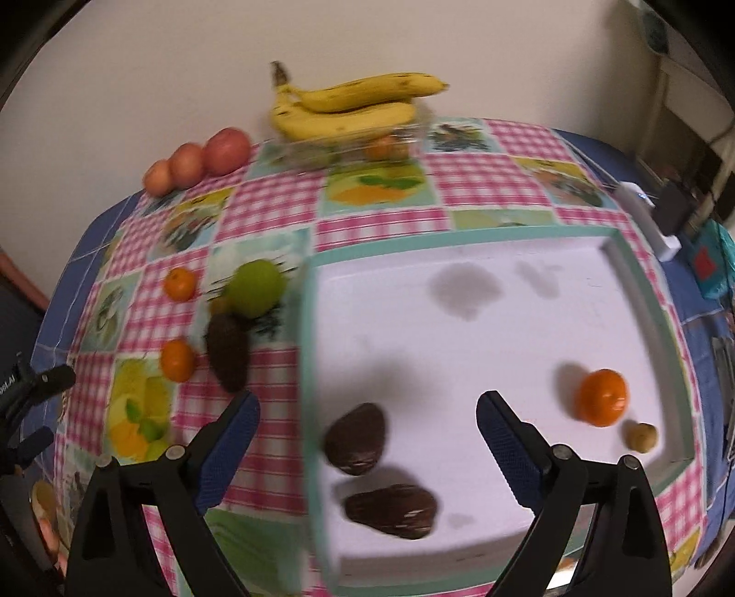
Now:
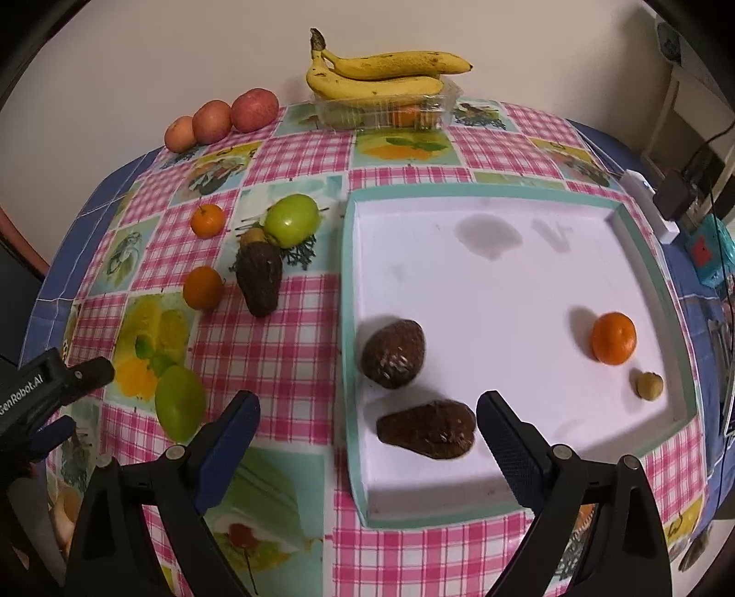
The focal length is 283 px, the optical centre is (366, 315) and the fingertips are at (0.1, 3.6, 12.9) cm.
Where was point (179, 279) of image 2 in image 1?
[160, 345]
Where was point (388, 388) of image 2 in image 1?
[351, 474]
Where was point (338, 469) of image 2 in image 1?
[312, 537]
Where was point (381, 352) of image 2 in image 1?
[342, 441]
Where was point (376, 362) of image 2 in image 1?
[337, 450]
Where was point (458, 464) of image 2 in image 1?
[422, 542]
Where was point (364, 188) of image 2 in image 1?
[330, 245]
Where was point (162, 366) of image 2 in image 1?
[150, 432]
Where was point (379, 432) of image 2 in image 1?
[346, 510]
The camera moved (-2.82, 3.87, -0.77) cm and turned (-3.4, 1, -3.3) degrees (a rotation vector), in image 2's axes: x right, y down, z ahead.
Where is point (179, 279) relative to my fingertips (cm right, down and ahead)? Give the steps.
Match in image 1: (160, 345)
Lens distortion: too large to triangulate
Estimated depth ≈ 22.6 cm
Right of the camera ≈ -17.9 cm
Down from the camera ≈ -3.4 cm
Offset = (right, down, depth) − fingertips = (-17.9, -3.4, 22.6) − (0.1, 3.6, 12.9) = (-18.0, -7.0, 9.7) cm
Would the fingertips close on that exact spot? no
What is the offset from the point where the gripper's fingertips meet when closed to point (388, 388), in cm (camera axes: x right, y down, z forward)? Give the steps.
Match in image 1: (351, 474)
Lens distortion: too large to triangulate
Estimated depth ≈ 15.1 cm
Right of the camera = (x − centre x) × depth ÷ focal length = (388 − 366) × 15.1 ÷ 283 = 1.2 cm
Down from the camera = (y − centre y) × depth ÷ focal length = (388 − 315) × 15.1 ÷ 283 = 3.9 cm
Offset = (right, down, depth) − fingertips = (1.2, 3.9, 15.1) − (0.1, 3.6, 12.9) = (1.1, 0.3, 2.2) cm
Would the fingertips close on that exact spot? no
